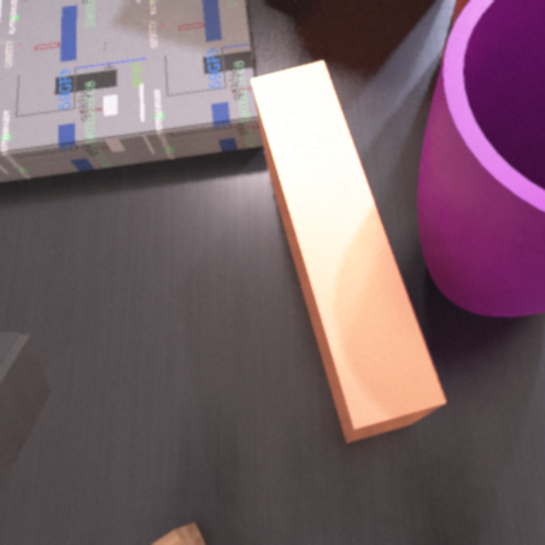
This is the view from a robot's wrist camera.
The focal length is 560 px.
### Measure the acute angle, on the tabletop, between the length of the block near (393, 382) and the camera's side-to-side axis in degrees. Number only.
76

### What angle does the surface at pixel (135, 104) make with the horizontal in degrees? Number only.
0

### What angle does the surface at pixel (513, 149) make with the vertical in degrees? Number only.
11

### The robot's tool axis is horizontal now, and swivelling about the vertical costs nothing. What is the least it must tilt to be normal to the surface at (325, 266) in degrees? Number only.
90

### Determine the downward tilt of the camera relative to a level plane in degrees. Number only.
69

